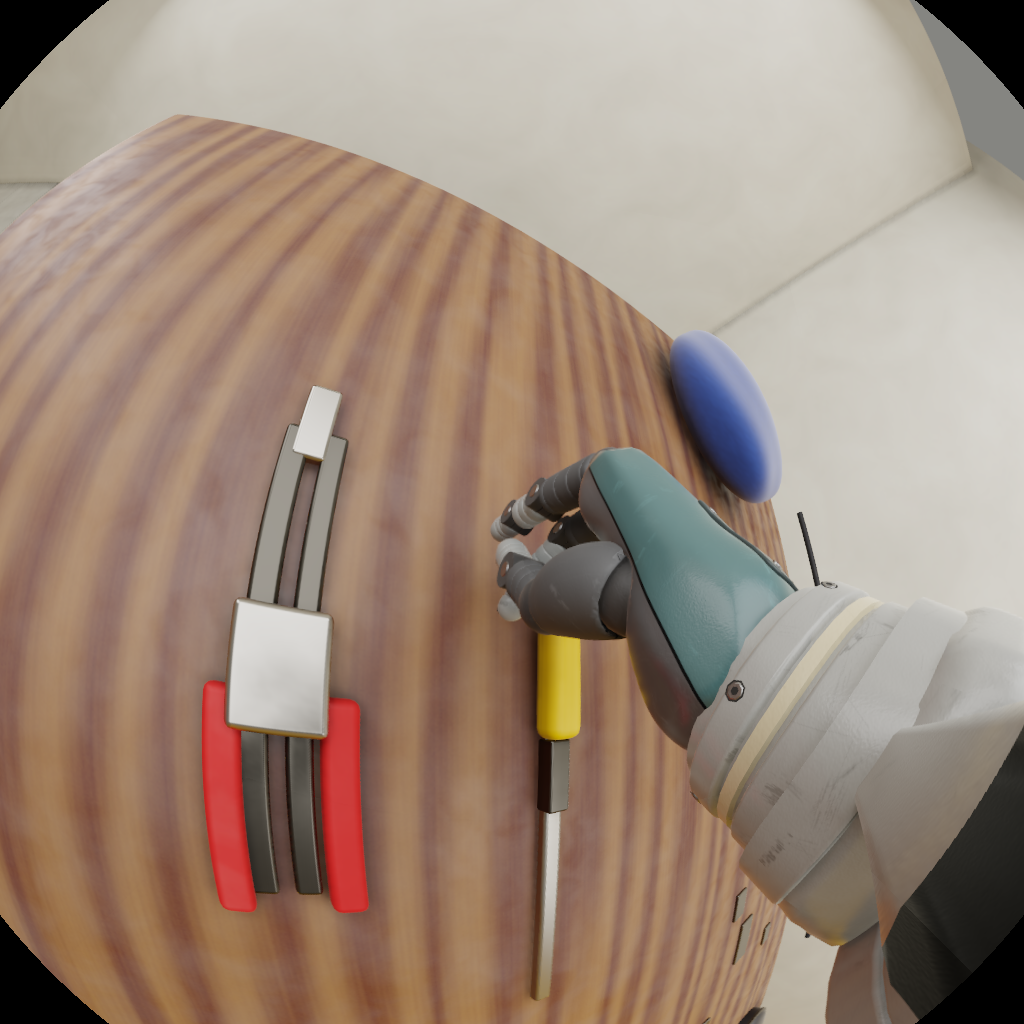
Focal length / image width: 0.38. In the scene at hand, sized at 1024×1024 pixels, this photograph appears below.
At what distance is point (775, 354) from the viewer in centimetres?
135.2

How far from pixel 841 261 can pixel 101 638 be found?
7.317 ft

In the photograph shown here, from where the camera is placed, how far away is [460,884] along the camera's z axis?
0.499ft

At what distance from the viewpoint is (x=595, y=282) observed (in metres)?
0.530

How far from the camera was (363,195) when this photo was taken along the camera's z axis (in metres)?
0.303

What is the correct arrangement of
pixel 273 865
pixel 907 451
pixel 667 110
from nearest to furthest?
pixel 273 865 → pixel 667 110 → pixel 907 451

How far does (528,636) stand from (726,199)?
169.2 centimetres

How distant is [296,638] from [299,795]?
0.077 metres

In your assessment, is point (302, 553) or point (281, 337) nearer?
point (302, 553)

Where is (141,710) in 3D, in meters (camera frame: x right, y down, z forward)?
(-0.167, 0.090, 0.104)

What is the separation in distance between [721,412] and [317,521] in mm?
459

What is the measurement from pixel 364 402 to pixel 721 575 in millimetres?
225

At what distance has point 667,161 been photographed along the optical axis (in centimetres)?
91.3

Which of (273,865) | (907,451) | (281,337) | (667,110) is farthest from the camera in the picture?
(907,451)

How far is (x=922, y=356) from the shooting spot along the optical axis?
77.3 cm

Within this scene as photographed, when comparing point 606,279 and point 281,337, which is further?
point 606,279

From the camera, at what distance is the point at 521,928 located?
0.153m

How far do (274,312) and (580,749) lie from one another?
0.365 m

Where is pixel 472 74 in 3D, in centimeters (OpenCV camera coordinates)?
(-12.1, -134.3, 65.6)

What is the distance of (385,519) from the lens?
215mm

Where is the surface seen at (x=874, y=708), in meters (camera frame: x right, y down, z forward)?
(0.049, 0.026, 0.032)

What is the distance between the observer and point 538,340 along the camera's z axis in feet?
1.209

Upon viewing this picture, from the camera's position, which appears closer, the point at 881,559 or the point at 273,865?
the point at 273,865
